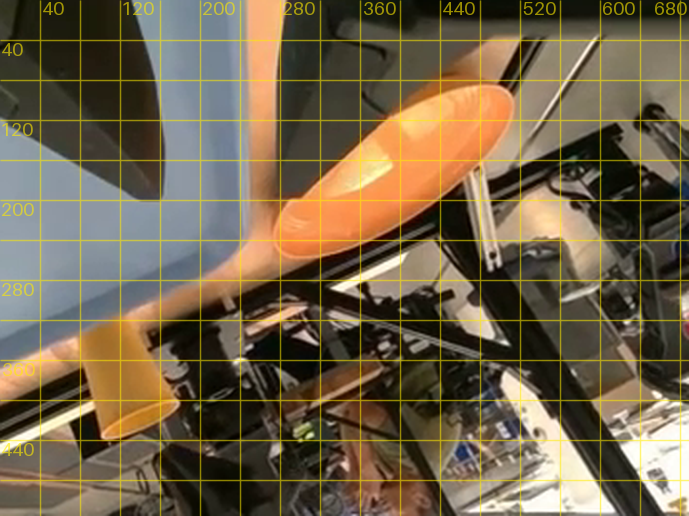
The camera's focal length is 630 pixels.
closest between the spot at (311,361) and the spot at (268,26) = The spot at (268,26)
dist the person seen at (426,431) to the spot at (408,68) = 2.401 m
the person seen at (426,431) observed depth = 2.354 m
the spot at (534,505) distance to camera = 4.764 m
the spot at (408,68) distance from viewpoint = 0.064 m
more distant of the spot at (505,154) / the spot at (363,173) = The spot at (505,154)
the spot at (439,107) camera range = 0.590 m
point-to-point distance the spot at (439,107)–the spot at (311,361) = 1.766 m
